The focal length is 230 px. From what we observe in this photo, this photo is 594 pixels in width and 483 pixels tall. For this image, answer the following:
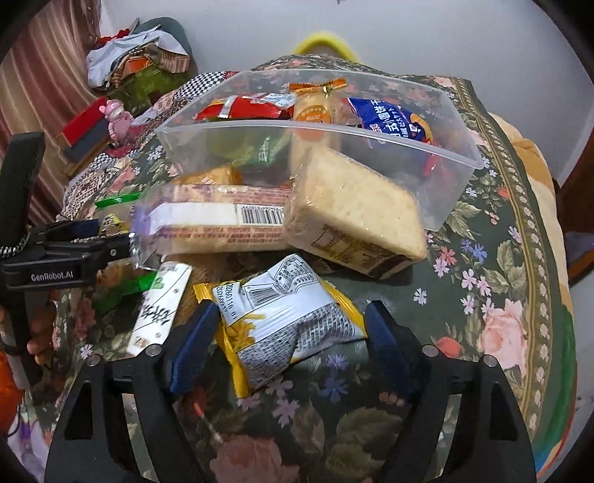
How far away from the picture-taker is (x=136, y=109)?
1061 mm

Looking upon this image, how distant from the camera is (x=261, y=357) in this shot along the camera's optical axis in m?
0.09

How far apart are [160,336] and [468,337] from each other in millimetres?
177

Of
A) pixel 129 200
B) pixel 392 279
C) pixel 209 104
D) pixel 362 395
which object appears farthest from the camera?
pixel 209 104

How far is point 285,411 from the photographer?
0.306 feet

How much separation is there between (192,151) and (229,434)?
0.674 ft

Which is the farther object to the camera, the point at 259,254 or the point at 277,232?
the point at 259,254

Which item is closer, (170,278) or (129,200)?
(170,278)

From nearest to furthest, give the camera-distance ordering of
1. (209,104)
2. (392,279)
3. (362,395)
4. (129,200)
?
(362,395), (392,279), (129,200), (209,104)

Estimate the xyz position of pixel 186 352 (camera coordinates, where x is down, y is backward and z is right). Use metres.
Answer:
(0.038, -0.071, -0.038)

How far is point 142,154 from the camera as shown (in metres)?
0.27

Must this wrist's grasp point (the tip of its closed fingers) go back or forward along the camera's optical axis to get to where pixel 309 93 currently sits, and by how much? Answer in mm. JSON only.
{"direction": "forward", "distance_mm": 28}

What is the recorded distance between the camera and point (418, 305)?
0.12m

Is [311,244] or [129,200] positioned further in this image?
[129,200]

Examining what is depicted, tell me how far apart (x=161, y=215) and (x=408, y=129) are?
0.650 ft

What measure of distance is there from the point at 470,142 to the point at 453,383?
142mm

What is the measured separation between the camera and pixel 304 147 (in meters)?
0.14

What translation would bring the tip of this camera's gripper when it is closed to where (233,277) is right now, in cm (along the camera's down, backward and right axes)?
(-1.6, -1.6, -3.8)

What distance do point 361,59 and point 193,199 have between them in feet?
4.64

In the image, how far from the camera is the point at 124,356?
0.12 metres

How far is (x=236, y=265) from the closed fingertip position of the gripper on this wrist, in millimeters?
47

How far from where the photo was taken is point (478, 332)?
0.10 meters

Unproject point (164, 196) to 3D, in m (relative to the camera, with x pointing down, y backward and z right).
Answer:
(-0.028, -0.111, -0.069)

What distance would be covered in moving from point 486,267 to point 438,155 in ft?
0.31

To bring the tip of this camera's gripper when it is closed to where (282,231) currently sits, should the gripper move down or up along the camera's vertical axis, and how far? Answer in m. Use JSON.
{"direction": "up", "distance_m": 0.045}

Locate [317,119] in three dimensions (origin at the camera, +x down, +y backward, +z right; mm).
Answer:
(-98, -157, 21)

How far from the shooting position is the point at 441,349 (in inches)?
4.11
